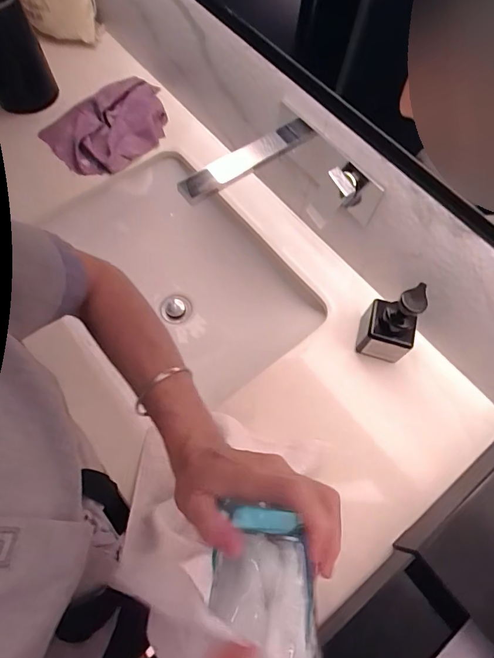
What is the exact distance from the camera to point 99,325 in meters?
0.380

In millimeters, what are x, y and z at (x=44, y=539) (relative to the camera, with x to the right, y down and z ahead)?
(-128, 133, 256)

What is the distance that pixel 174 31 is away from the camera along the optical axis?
0.729 metres

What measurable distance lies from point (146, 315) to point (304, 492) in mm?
224

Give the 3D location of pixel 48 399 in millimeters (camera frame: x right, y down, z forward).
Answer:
(-149, 53, 302)

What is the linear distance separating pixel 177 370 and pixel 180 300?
1.571 feet

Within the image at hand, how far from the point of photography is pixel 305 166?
63.2cm

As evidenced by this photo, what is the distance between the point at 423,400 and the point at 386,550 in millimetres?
231

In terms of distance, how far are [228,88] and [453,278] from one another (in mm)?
497

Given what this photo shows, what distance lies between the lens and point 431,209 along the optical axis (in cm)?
50.6

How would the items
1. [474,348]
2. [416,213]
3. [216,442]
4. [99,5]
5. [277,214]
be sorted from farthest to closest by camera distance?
[99,5] > [277,214] > [474,348] > [416,213] > [216,442]

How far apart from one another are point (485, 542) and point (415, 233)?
0.399m

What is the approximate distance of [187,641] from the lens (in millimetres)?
233

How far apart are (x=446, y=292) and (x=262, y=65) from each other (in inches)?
16.57

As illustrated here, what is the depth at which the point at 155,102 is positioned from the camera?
813 millimetres

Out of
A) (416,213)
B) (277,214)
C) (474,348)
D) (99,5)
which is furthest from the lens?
(99,5)

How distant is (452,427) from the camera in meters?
0.632

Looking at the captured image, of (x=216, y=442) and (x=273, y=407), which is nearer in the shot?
(x=216, y=442)

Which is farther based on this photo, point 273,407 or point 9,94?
point 9,94

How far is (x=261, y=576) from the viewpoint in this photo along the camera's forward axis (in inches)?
9.57

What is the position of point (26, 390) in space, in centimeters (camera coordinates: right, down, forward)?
(-15.7, 4.4, 28.7)

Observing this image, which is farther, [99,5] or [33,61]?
[99,5]

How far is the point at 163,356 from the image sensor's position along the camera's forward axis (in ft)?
1.234
